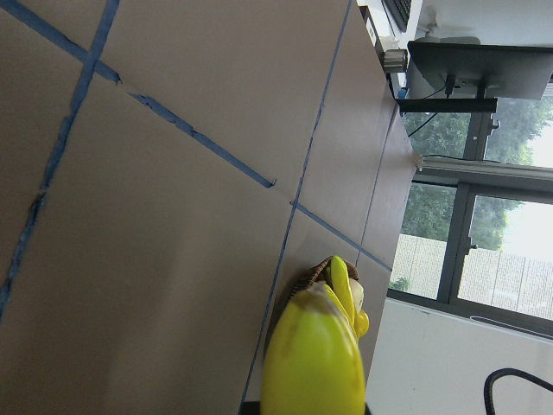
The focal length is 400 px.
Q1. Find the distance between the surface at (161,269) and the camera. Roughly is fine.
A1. It's 16 inches away.

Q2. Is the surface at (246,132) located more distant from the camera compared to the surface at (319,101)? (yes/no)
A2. no

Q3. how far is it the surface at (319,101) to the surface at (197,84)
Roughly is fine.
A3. They're about 12 inches apart.

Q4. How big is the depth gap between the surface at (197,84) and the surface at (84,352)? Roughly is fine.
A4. About 3 inches.

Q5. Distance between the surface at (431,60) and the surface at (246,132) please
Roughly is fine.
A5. Roughly 29 inches in a straight line.

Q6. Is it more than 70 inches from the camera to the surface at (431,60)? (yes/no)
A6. no

